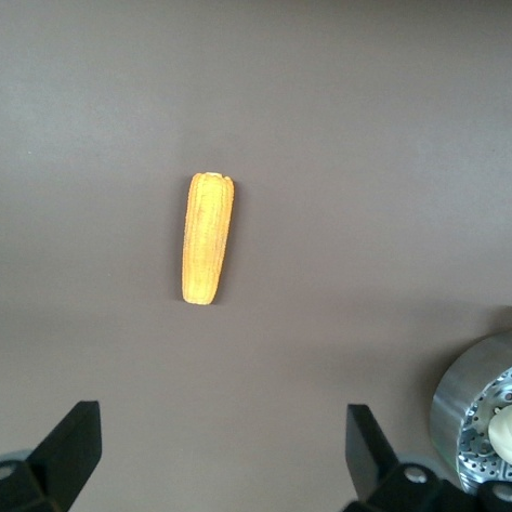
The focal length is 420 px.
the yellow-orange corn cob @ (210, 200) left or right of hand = Left
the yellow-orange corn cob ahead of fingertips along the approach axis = 317 mm
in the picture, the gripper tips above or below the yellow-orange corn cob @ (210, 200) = Below
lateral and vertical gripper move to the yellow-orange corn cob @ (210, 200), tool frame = Left 36 mm / up 91 mm
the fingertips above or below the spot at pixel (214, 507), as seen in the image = Above
